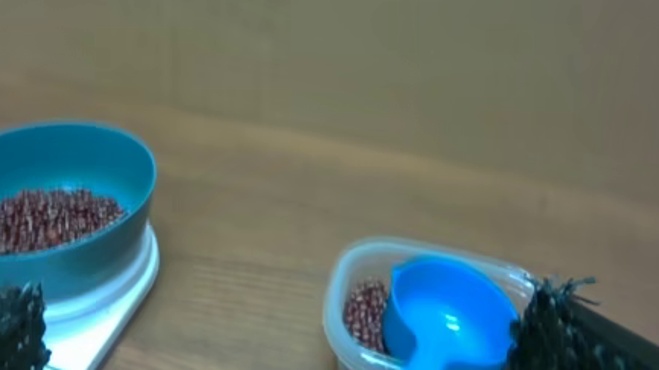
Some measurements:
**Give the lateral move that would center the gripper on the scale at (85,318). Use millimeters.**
For the scale at (85,318): 145 mm left.

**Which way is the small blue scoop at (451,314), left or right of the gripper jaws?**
Going by the photo, right.

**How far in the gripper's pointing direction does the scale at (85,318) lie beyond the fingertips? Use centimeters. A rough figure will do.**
19 cm along the approach axis.

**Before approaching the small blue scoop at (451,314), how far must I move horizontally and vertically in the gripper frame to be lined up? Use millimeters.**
Move the gripper 122 mm right and 205 mm down.

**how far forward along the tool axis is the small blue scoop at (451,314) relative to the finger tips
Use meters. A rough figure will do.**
About 0.21 m, forward only.

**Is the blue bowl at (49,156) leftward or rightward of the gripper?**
Pretty sure it's left.

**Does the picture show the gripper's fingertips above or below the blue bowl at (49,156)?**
In the picture, the gripper's fingertips are below the blue bowl at (49,156).

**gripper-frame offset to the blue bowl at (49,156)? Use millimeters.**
The TCP reaches the blue bowl at (49,156) after a tool-frame translation of 215 mm left, 132 mm down and 319 mm forward.

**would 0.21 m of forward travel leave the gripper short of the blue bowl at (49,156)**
Yes.

